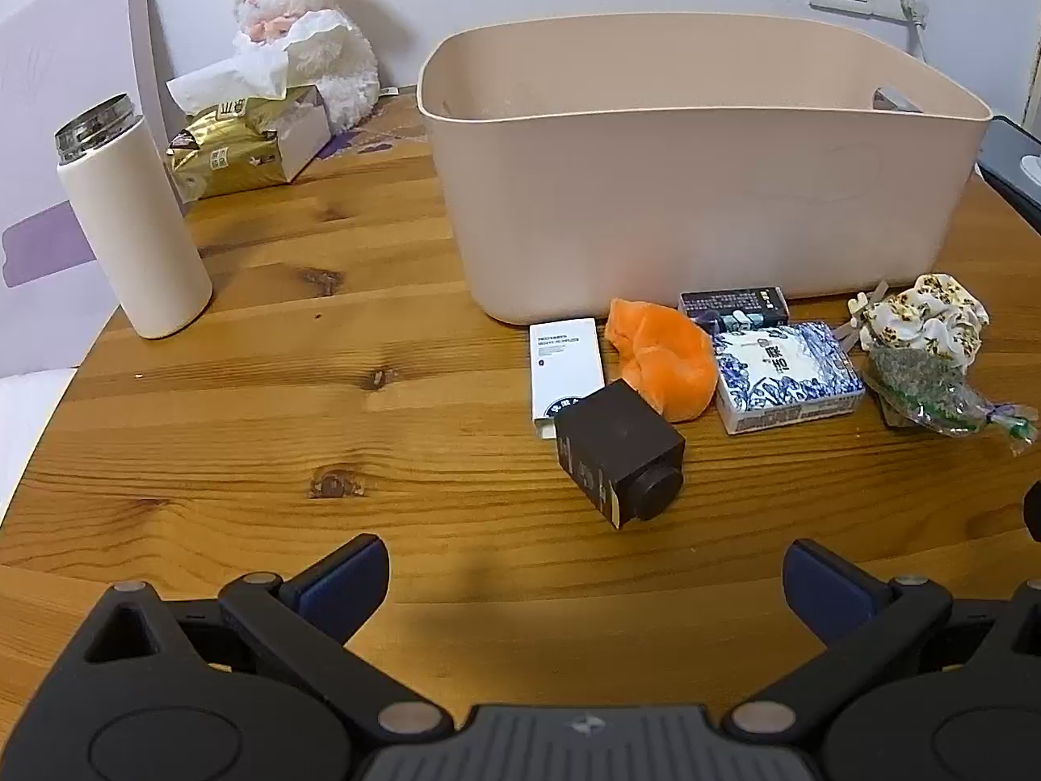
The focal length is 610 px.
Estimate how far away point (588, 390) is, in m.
0.260
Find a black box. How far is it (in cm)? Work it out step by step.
Position in the image: (620, 451)
Edges: (579, 401), (667, 504)
Apparent span = sqrt((667 - 579)^2 + (504 - 401)^2) = 135 px
Physical span ≈ 5.2 cm
Depth = focal length * physical span / apparent span = 610 * 5.2 / 135 = 23.5 cm
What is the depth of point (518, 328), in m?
0.312
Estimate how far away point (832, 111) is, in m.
0.218
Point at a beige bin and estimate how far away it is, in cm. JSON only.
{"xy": [648, 157], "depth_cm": 22.9}
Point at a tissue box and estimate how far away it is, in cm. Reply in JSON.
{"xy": [778, 375], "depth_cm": 25.2}
